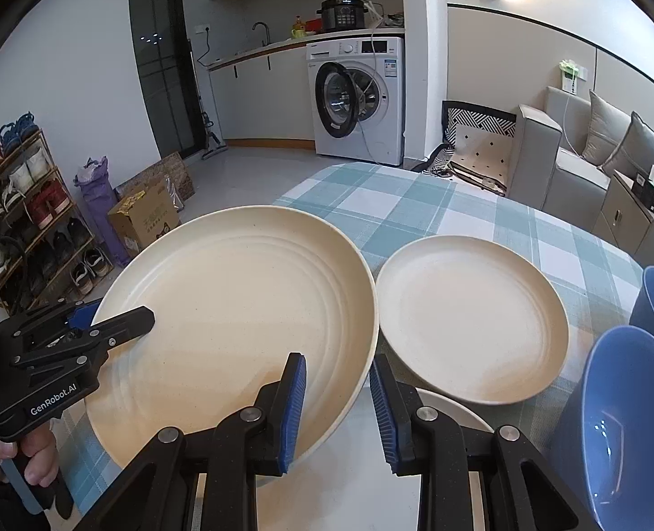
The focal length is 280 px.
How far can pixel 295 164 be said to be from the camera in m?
1.815

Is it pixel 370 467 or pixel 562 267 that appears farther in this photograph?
pixel 562 267

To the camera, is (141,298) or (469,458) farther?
(141,298)

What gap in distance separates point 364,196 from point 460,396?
33.4 cm

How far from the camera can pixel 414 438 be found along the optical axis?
0.217 feet

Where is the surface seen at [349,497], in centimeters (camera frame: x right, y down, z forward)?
(1.3, 14.7, 13.0)

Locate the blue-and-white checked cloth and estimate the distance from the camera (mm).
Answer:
(413, 203), 403 mm

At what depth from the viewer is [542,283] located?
0.228m

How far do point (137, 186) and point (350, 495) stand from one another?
1.569 m

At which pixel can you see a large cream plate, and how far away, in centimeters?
(242,324), 16.7 centimeters

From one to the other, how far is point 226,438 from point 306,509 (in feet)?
0.410

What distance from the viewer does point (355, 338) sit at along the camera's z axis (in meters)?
0.137

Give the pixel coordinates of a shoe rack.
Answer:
[29,217]

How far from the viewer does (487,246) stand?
277 mm

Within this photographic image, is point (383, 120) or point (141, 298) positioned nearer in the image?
point (141, 298)

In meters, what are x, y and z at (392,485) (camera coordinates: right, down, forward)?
(0.042, 0.140, 0.133)

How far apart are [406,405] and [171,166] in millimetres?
1830

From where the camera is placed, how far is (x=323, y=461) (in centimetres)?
15.0

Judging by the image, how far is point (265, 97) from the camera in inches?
74.22

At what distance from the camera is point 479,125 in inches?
61.72
